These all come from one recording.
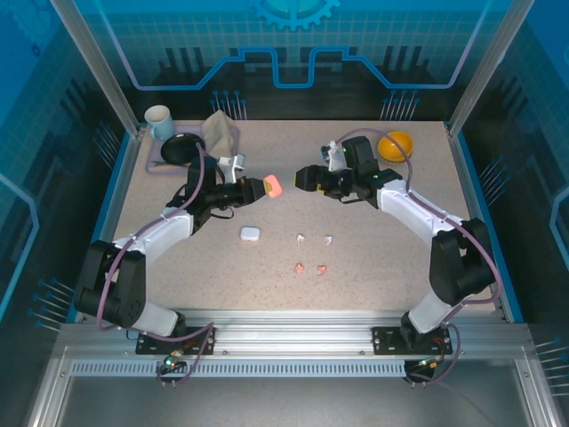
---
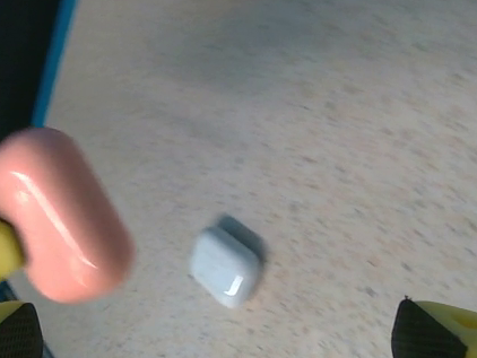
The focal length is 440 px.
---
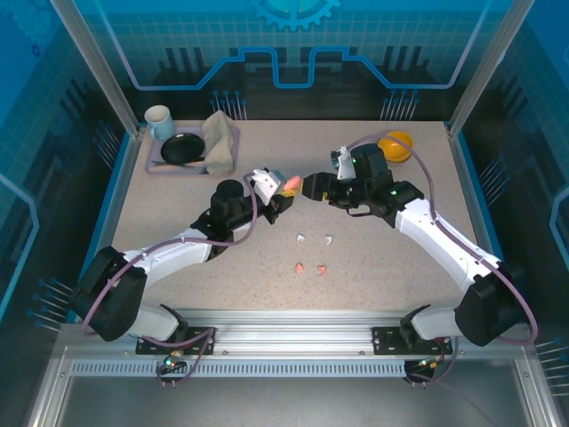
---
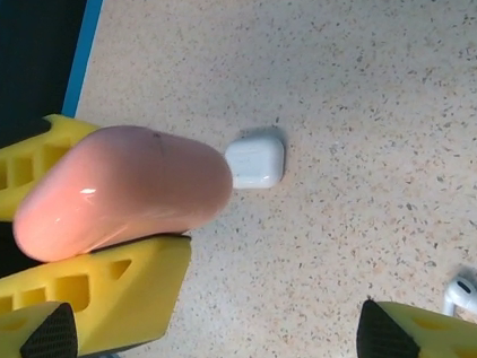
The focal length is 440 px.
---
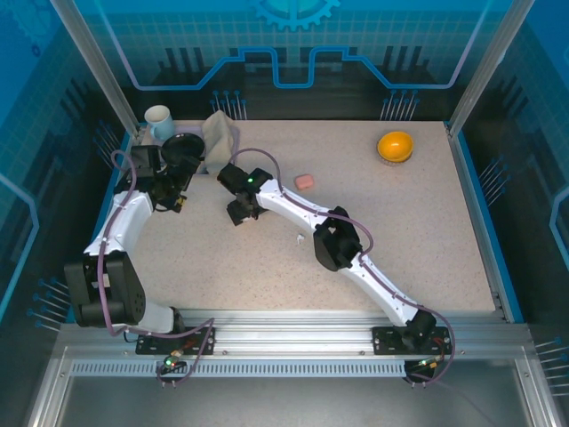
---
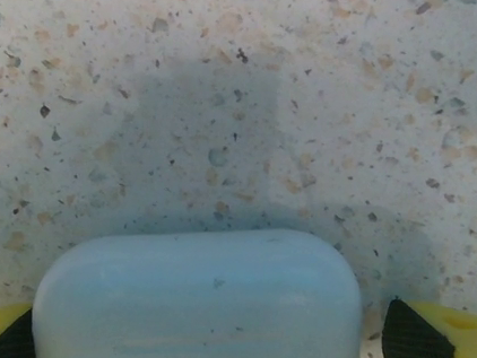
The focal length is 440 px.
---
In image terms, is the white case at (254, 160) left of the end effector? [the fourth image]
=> no
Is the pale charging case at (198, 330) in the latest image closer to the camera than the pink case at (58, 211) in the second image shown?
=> yes
